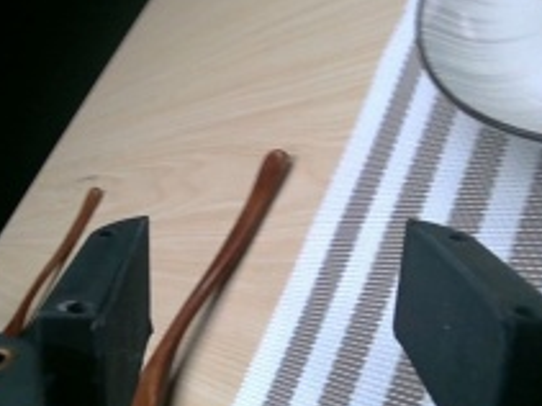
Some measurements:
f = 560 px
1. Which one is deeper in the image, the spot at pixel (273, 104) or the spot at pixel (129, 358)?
The spot at pixel (273, 104)
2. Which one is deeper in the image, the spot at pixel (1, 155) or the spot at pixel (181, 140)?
The spot at pixel (1, 155)
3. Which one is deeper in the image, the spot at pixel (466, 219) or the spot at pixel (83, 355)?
The spot at pixel (466, 219)
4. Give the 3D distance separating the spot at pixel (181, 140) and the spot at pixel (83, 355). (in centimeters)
31cm
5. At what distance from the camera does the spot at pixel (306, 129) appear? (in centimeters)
27cm
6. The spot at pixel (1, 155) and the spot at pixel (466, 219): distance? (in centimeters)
116cm
